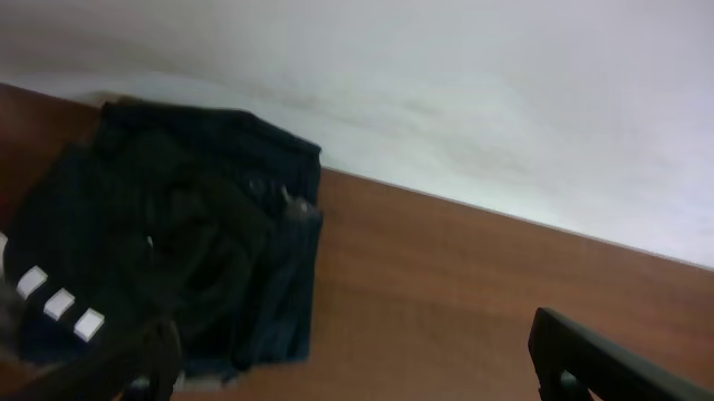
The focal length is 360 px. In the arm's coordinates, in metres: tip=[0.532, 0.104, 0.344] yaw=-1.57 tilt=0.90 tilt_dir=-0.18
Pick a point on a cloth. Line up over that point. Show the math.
Cloth: at (259, 157)
Spot straight below the gripper: (289, 354)
Error right in the image ≈ -0.053 m
Error up in the image ≈ 0.206 m
Image right, in the arm's axes = (cos(yaw), sin(yaw)) = (cos(-1.57), sin(-1.57)) = (0.001, -1.000)
Image up, in the arm's axes = (-sin(yaw), cos(yaw)) = (1.000, 0.001)
Move = error right × image right + error up × image up = -0.053 × (0.001, -1.000) + 0.206 × (1.000, 0.001) = (0.206, 0.053) m
New position = tip + move = (0.532, 0.104) + (0.206, 0.053) = (0.738, 0.157) m
Distance to move = √(0.206² + 0.053²) = 0.213 m
Lined up before the move (within 0.02 m)? 0.213 ≥ 0.02, so no
